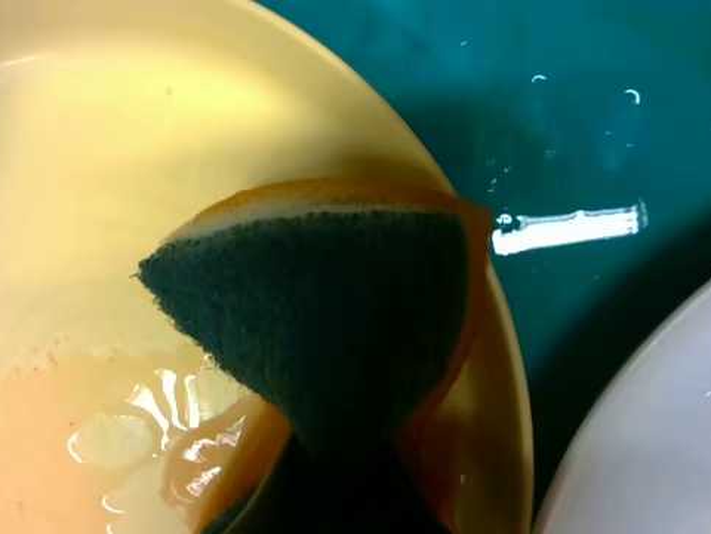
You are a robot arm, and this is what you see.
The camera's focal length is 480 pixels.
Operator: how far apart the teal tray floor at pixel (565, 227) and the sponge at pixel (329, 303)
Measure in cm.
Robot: That's roughly 5.5 cm.
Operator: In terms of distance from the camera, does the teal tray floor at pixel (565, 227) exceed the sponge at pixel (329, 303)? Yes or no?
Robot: yes
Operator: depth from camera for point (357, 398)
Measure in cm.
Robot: Somewhere near 7.7 cm.
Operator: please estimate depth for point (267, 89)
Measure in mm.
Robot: 99 mm or so.
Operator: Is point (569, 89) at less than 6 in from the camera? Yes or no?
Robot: yes
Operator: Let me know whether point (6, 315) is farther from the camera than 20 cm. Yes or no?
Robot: no
